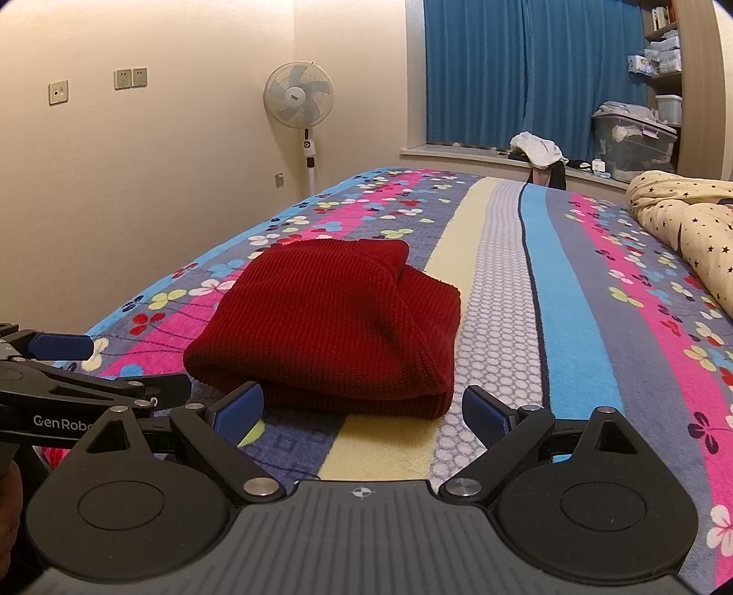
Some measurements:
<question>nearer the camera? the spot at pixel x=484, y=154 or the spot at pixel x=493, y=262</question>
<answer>The spot at pixel x=493, y=262</answer>
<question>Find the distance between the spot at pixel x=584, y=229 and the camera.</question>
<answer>0.89 metres</answer>
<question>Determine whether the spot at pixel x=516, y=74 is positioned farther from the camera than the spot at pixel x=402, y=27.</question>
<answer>Yes</answer>
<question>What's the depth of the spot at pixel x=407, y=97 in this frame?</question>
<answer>1.89 metres</answer>
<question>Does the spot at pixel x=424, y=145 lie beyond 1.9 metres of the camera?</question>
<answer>Yes</answer>
